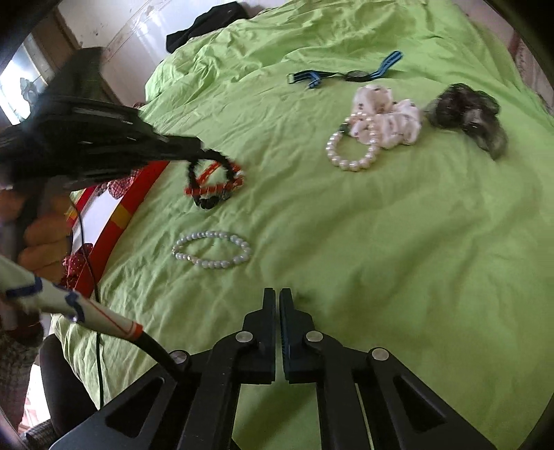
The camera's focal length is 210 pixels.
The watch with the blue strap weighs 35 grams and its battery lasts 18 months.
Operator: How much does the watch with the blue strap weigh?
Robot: 35 grams
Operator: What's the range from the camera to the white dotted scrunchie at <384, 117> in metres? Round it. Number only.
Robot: 0.16
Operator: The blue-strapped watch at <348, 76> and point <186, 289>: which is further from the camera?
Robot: blue-strapped watch at <348, 76>
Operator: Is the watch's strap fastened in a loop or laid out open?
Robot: Laid out open
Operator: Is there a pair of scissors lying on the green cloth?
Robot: No, there are no scissors on the green cloth.
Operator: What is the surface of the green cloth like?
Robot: The green cloth is plain and wrinkled, with soft folds running across it.
